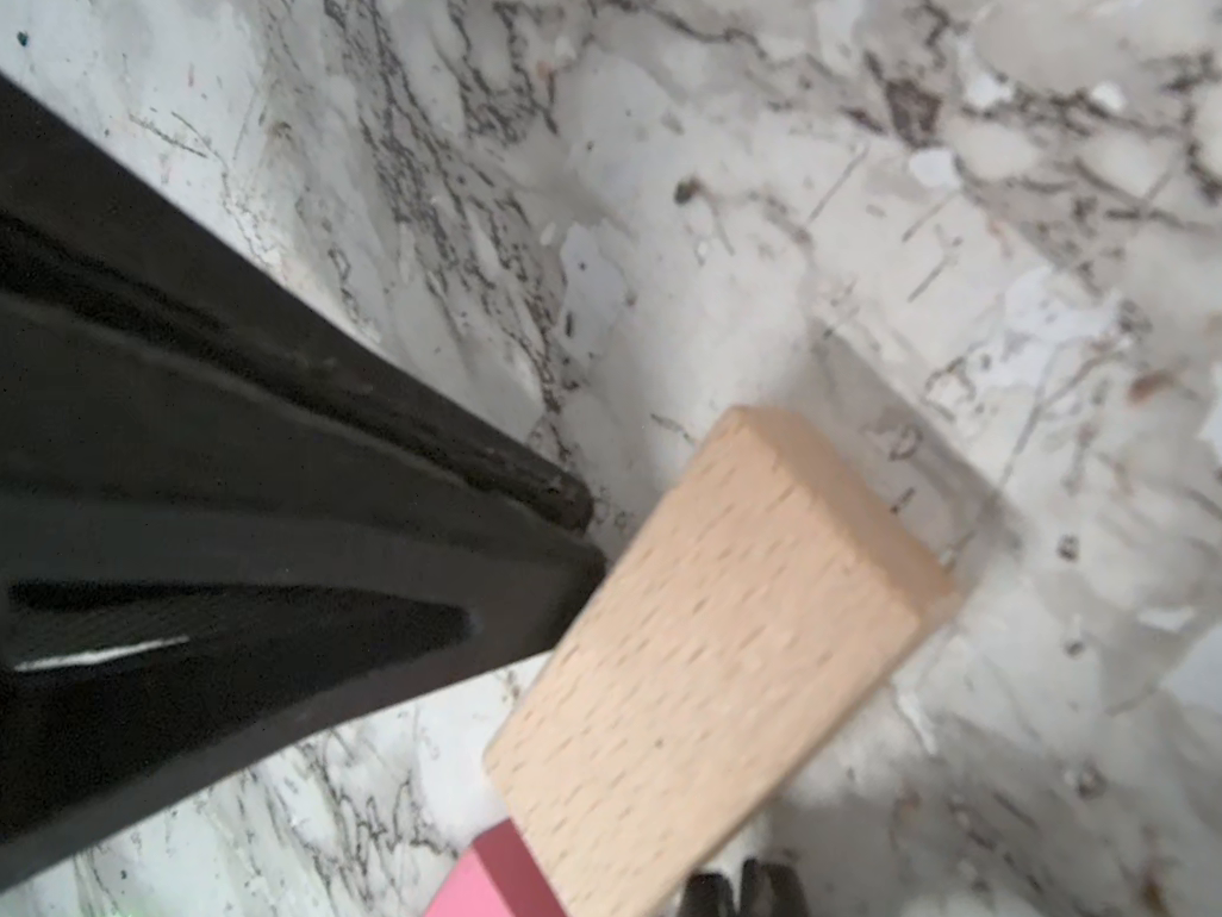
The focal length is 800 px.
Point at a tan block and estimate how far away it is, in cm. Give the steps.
Location: (772, 593)
Endpoints: (600, 589), (790, 774)
Apparent size = sqrt((790 - 600)^2 + (774 - 589)^2) = 265 px
Actual size ≈ 2.7 cm
Distance from the camera = focal length * actual size / apparent size = 800 * 2.7 / 265 = 8.2 cm
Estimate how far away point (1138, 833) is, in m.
0.078
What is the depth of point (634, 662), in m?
0.089
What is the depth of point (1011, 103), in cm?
8.2
